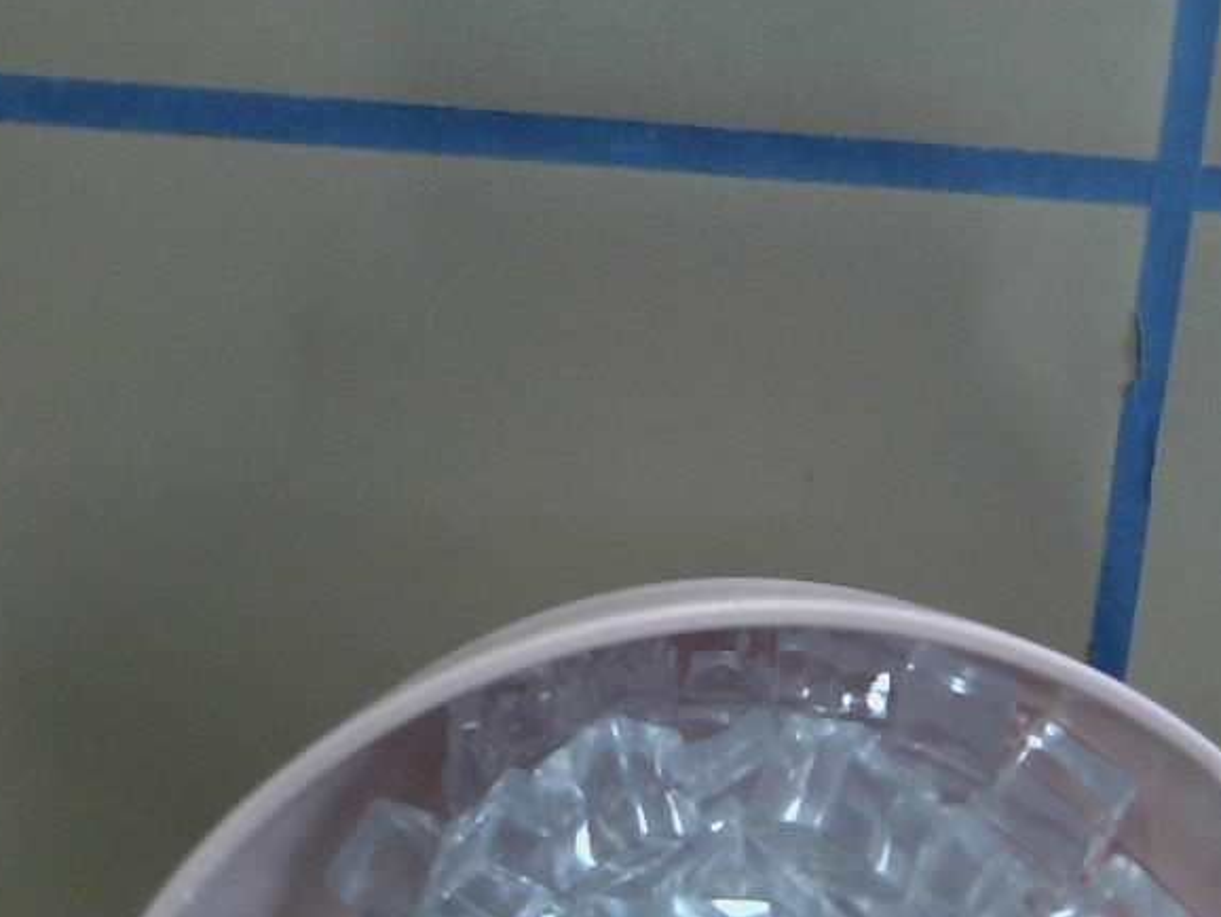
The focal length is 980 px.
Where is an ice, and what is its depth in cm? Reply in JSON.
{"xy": [1059, 797], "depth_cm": 17.6}
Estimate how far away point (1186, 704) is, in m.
0.237
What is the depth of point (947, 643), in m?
0.130
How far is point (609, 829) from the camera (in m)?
0.173
